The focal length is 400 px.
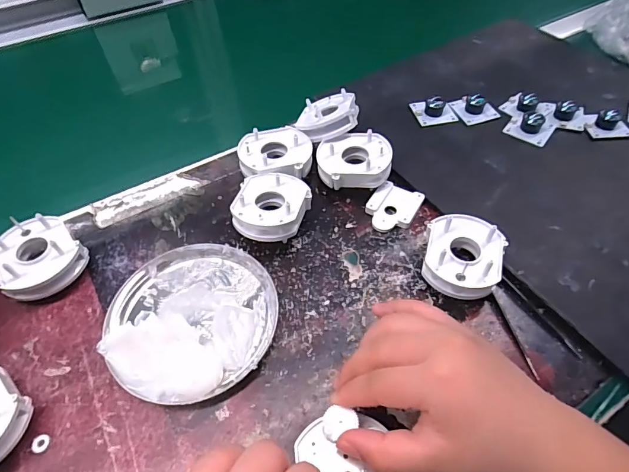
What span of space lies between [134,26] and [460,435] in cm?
76.3

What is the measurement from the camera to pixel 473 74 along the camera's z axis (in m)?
0.509

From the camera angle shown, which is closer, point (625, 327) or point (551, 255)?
point (625, 327)

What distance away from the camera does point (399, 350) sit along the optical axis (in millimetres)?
222

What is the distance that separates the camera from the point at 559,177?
1.295 ft

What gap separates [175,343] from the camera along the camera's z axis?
0.288 metres

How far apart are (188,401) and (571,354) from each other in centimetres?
27.5

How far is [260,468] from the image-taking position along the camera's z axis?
0.572ft

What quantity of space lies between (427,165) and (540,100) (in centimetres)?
18.5

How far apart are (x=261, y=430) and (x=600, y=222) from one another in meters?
0.338

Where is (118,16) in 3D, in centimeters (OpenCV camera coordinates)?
(-31.9, -35.8, 66.3)

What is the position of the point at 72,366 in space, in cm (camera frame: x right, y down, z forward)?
(-17.9, 9.7, 30.2)

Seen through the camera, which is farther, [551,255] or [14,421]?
[551,255]

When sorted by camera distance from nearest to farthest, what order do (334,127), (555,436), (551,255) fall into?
(555,436), (551,255), (334,127)

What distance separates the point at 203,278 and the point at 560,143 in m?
0.389

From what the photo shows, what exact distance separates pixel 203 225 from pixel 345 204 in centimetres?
13.6

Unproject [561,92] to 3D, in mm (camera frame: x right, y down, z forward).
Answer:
(291, -169, 470)

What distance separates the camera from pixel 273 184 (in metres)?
0.366

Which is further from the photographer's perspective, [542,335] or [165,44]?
[165,44]

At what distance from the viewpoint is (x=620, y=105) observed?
18.31 inches

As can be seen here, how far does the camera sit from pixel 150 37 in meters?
0.713

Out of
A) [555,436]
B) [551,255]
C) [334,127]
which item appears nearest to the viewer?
[555,436]

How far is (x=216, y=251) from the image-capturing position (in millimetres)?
351
